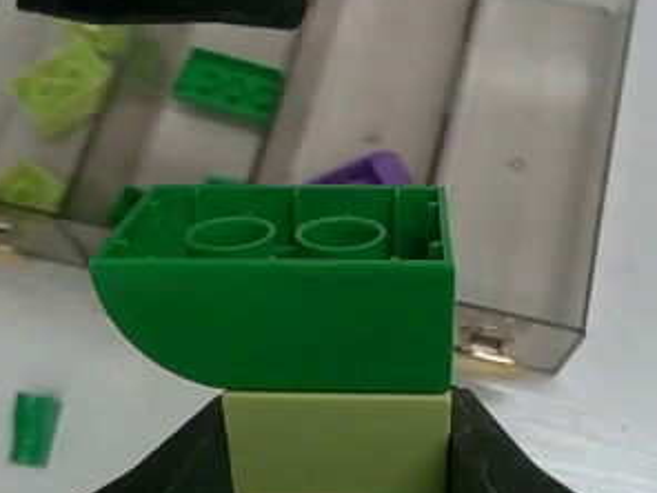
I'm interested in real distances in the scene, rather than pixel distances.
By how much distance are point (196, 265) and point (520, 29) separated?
42.4 cm

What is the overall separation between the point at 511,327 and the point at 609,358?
79mm

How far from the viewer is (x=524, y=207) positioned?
17.94 inches

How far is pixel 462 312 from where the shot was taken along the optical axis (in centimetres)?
37.8

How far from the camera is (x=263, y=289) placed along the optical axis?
116 millimetres

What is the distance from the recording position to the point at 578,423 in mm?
409

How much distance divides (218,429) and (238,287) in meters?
0.023

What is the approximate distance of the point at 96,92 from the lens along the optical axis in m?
0.476

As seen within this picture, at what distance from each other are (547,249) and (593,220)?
1.10 inches

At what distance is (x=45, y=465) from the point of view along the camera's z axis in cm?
41.3

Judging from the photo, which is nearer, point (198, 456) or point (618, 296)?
point (198, 456)

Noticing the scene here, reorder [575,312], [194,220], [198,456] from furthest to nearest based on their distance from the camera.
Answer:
[575,312] > [194,220] > [198,456]

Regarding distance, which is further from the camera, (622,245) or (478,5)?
(478,5)

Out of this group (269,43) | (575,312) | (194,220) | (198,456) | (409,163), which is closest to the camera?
(198,456)

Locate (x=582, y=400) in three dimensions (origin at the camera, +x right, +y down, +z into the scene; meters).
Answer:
(0.122, 0.074, 0.413)

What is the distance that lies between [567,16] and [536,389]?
22.0cm

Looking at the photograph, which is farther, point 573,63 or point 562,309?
point 573,63

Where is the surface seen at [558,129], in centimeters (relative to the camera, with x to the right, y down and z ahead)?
(12.5, -6.3, 47.3)

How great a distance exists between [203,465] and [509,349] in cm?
29.5

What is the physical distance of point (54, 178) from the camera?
0.451 m

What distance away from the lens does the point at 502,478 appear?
99 mm

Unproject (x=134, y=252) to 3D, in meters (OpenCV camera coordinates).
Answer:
(-0.027, 0.001, 0.123)

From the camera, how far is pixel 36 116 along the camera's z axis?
47.0 cm
